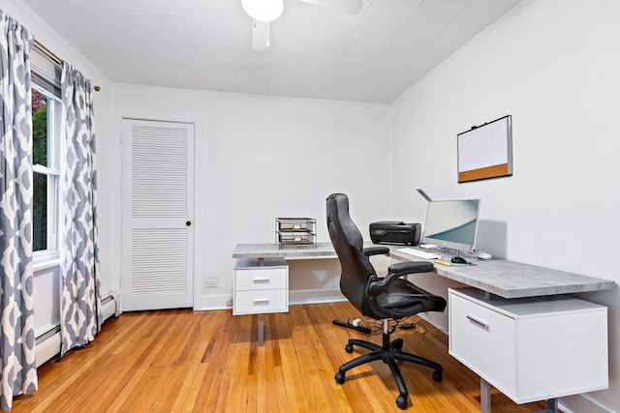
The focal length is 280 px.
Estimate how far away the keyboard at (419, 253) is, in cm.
199.0
